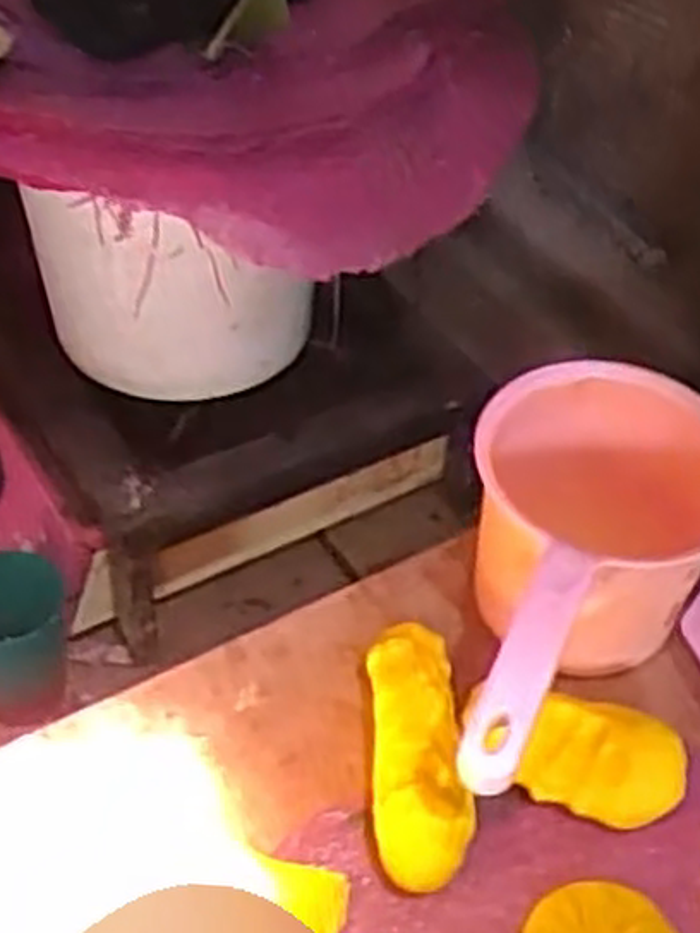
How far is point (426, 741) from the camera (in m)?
0.594
